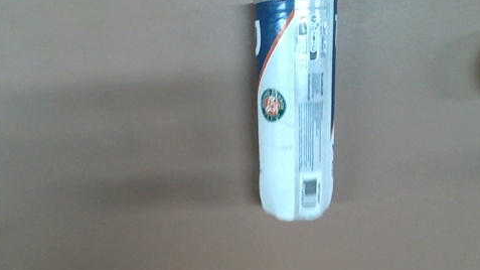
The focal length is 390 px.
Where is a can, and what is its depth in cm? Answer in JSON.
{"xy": [295, 20], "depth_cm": 31.9}
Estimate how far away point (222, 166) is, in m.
0.43
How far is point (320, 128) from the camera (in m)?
0.35
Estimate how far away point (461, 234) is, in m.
0.45
